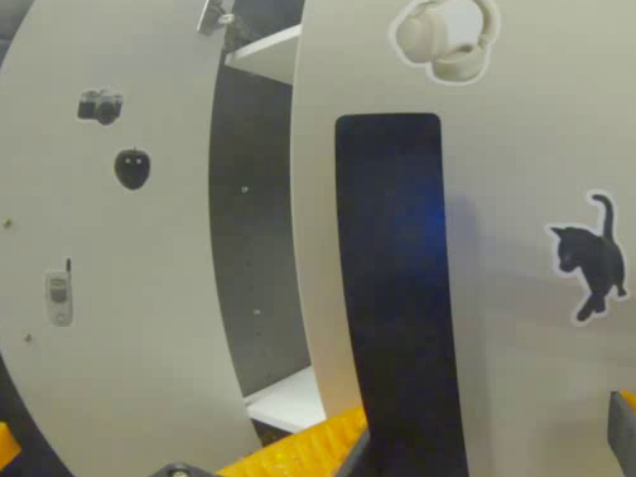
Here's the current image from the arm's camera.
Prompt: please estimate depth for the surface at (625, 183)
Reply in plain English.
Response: It's 0.114 m away.

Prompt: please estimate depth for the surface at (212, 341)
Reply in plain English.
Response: It's 0.413 m away.

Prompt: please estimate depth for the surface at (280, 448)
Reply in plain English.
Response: It's 0.116 m away.

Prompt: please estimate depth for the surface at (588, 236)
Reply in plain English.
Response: It's 0.120 m away.

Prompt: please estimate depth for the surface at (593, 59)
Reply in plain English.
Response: It's 0.115 m away.

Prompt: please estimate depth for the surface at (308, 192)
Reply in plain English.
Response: It's 0.151 m away.

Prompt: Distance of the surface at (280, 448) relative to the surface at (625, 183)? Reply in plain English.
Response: Roughly 0.163 m in a straight line.

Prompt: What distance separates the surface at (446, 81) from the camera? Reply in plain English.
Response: That's 0.137 m.

